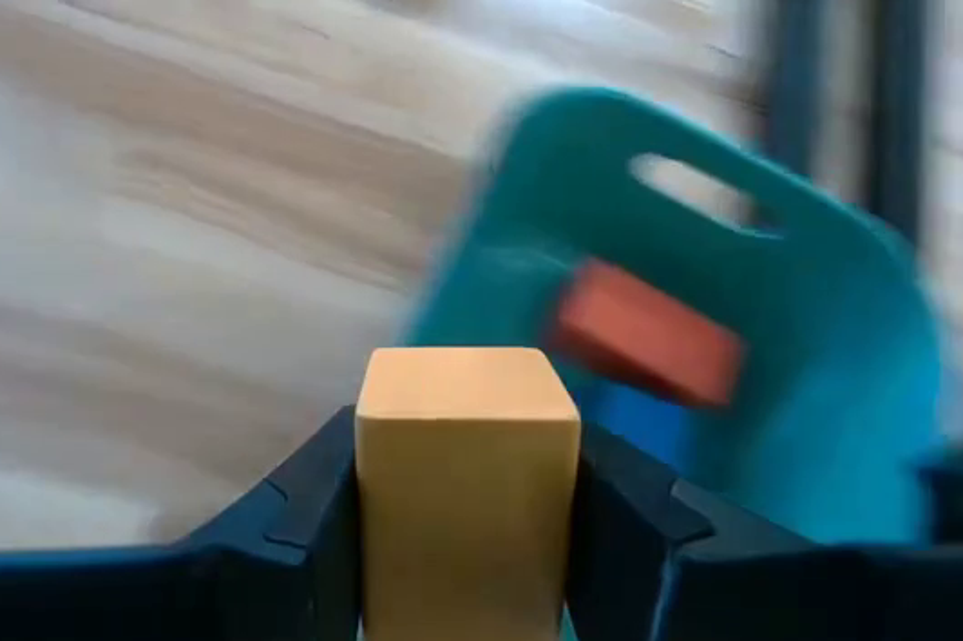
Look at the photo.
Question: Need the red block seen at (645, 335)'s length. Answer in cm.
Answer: 7.2 centimetres

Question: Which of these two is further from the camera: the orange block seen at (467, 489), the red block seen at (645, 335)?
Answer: the red block

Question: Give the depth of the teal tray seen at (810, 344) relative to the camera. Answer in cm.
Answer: 20.0 centimetres

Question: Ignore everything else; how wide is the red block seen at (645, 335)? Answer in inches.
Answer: 1.4 inches

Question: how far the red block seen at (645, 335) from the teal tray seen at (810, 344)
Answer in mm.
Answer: 54 millimetres

